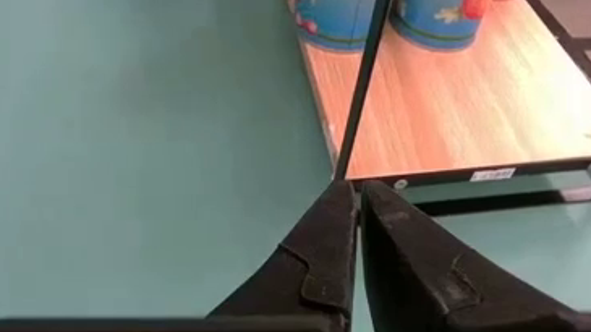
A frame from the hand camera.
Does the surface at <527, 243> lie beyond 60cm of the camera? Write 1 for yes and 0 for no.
0

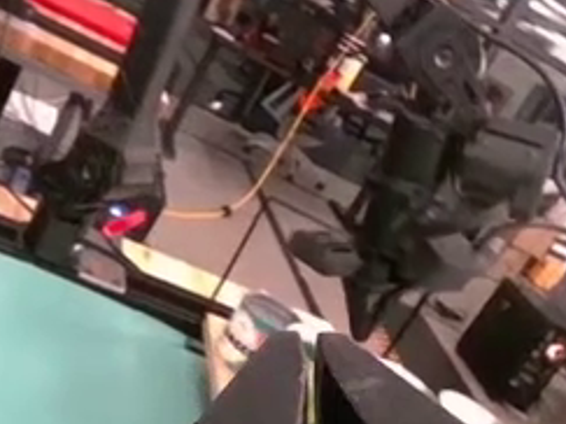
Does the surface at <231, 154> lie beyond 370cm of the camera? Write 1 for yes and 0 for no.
1

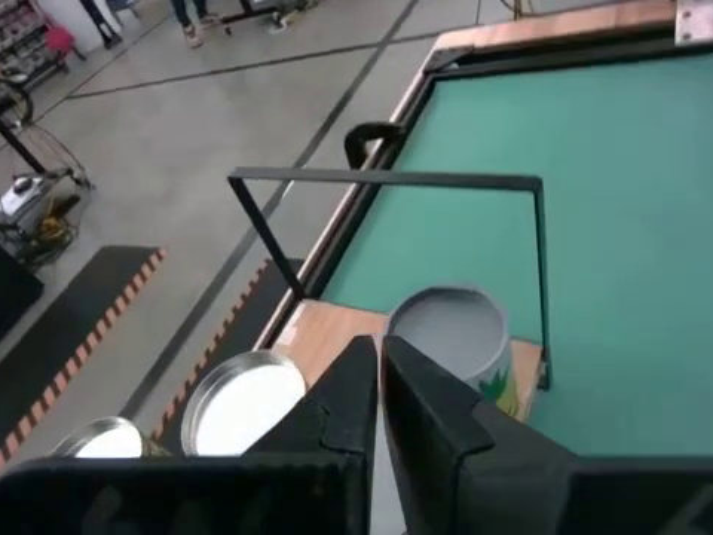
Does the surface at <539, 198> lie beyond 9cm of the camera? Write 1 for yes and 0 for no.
1

